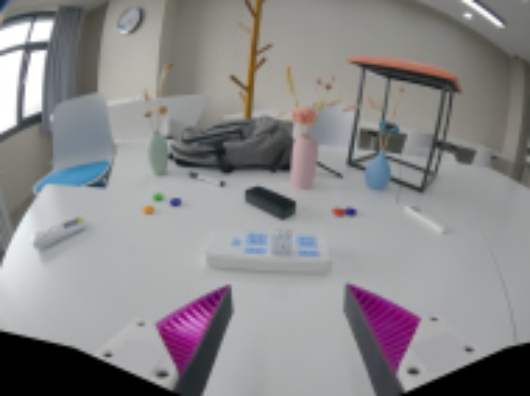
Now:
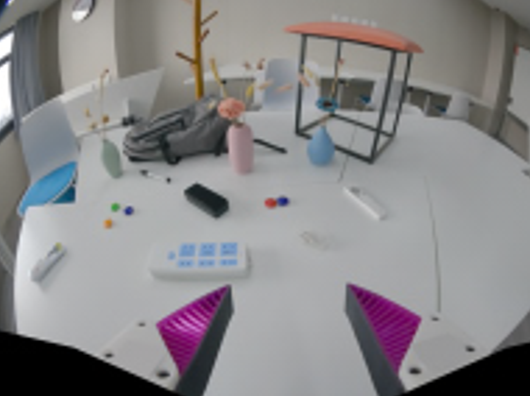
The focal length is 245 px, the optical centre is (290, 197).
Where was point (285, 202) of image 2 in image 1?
[353, 212]
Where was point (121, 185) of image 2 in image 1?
[165, 181]
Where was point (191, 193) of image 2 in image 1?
[254, 193]
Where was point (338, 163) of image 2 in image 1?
[393, 190]
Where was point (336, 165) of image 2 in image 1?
[391, 191]
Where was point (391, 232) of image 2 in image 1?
[455, 244]
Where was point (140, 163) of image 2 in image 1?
[189, 167]
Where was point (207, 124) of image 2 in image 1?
[268, 137]
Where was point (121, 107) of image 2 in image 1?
[161, 125]
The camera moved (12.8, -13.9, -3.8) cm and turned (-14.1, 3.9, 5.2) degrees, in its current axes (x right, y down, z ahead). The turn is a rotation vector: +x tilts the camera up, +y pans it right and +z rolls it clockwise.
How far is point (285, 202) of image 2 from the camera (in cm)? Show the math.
Match in image 1: (353, 212)
Lens distortion: small
With the camera's turn undone = (353, 212) rotated by (14.1, -3.9, -5.2) degrees = (335, 146)
Disparity in y = 146 - 202 = -56 px
Pixels from centre = 146 - 197 = -51 px
Depth = (focal length × move down - pixels from centre × move ahead) / disparity = (245 × (-13.9) - (-51) × (-3.8)) / (-56) = (-3405.5 - 193.8) / (-56) = -3599.3 / (-56) = 64.3 cm
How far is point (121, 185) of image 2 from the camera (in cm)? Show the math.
Match in image 1: (165, 181)
Lens distortion: too large to triangulate
Estimated depth ≈ 69.1 cm
